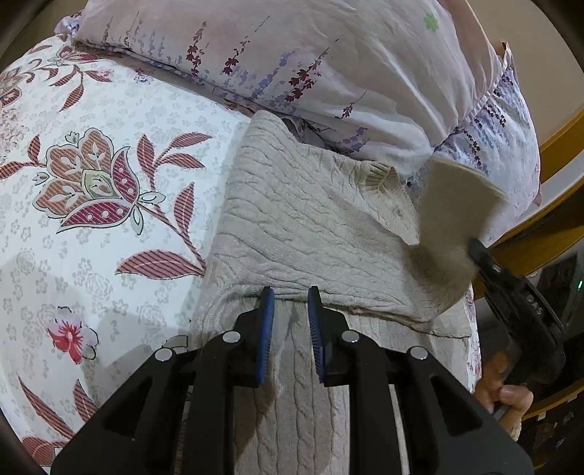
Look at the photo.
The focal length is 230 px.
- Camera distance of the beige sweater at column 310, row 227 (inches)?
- 6.6 inches
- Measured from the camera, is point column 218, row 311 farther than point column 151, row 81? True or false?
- false
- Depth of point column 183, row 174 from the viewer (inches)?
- 5.1 inches
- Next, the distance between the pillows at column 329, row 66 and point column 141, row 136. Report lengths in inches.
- 6.3 inches
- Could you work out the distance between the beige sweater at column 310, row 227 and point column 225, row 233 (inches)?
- 2.7 inches
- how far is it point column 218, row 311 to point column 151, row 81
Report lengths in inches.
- 8.1 inches
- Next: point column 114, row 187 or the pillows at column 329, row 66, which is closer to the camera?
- point column 114, row 187
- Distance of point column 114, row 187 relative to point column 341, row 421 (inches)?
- 7.8 inches
